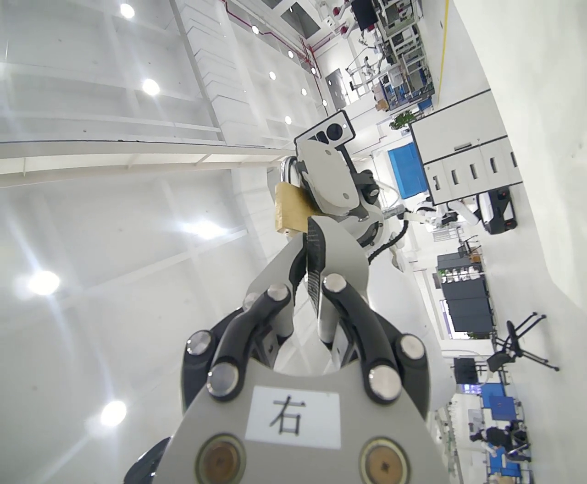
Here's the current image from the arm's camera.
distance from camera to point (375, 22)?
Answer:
3.73 m
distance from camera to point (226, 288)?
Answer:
3.83 m
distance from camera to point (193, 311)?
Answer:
3.39 m
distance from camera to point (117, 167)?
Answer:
2.85 m
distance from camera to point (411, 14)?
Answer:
3.75 m
